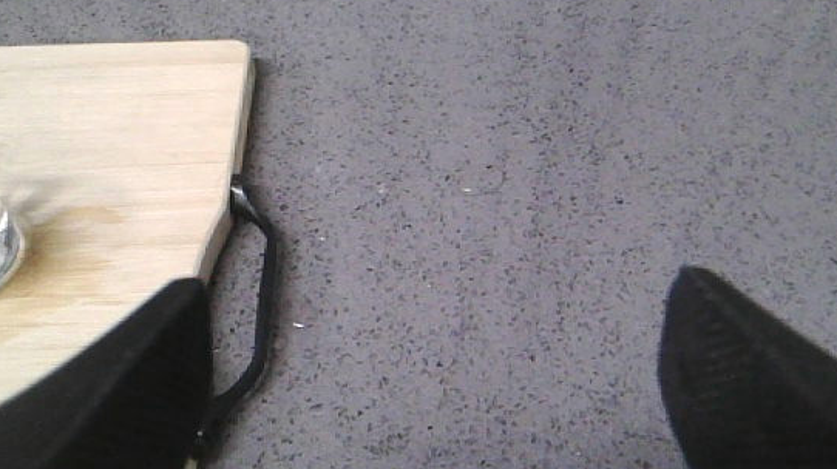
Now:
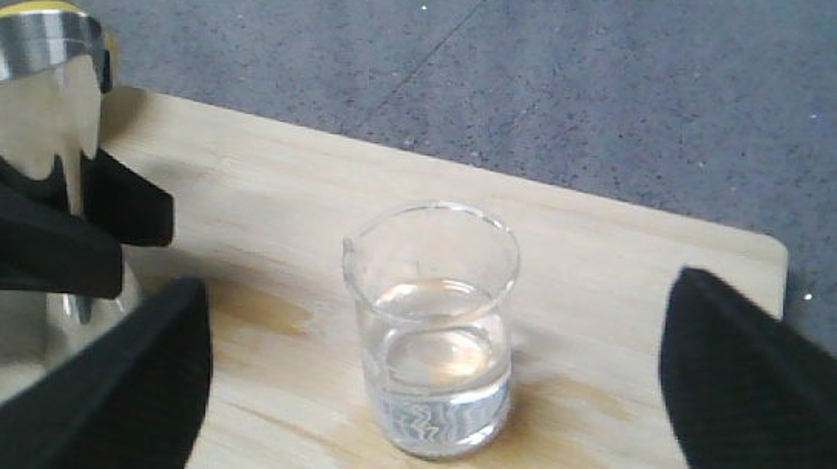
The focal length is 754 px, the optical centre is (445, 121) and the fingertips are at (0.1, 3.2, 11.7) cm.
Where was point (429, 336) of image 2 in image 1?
out of view
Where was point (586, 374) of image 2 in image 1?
[87, 199]
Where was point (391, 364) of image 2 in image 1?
out of view
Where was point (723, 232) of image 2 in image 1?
[200, 46]
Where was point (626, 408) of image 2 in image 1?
[120, 213]
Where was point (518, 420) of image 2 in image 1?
[33, 253]
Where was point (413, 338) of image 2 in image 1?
out of view
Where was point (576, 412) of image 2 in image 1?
[82, 230]
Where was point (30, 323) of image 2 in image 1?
out of view
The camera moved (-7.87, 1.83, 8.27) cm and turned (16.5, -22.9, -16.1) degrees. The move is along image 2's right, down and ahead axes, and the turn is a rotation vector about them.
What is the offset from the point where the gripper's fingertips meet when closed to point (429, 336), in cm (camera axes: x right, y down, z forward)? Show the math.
Same point in image 1: out of view, so can't triangulate
Estimated depth ≈ 20.3 cm
Right of the camera = (x − centre x) × depth ÷ focal length = (429 − 445) × 20.3 ÷ 754 = -0.4 cm
Down from the camera = (y − centre y) × depth ÷ focal length = (336 − 121) × 20.3 ÷ 754 = 5.8 cm
Offset = (right, down, depth) − fingertips = (-0.4, 5.8, 20.3) − (0.1, 3.2, 11.7) = (-0.5, 2.6, 8.6) cm
Between the fingers? no
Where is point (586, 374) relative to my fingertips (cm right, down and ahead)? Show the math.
Same point in image 1: (87, 199)
Lens distortion: small
Corrected for the turn = (87, 199) rotated by (-16.5, 22.9, 16.1) degrees = (364, 351)
Shift in x = 364 − 586 = -222 px
Pixels from centre = 364 − 445 = -81 px
Depth = (focal length × move right − pixels from centre × move ahead) ÷ shift = (754 × (-7.87) − (-81) × 8.27) ÷ (-222) = (-5933.98 − (-669.87)) ÷ (-222) = -5264.11 ÷ (-222) = 23.7 cm
Right of the camera = (x − centre x) × depth ÷ focal length = (586 − 445) × 23.7 ÷ 754 = 4.4 cm
Down from the camera = (y − centre y) × depth ÷ focal length = (374 − 121) × 23.7 ÷ 754 = 8.0 cm
Offset = (right, down, depth) − fingertips = (4.4, 8.0, 23.7) − (0.1, 3.2, 11.7) = (4.3, 4.8, 12.0) cm
Between the fingers? no
